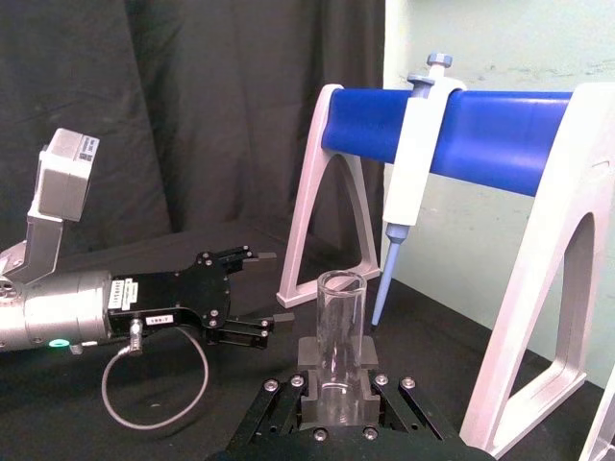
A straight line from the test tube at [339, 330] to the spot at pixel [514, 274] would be 6.9 inches long.
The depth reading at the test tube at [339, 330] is 5.5 inches.
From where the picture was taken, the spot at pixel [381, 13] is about 29.8 inches away.
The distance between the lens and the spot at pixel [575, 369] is 13.9 inches.
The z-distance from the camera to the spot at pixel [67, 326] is 11.1 inches.
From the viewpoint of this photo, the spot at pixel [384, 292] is 13.6 inches away.
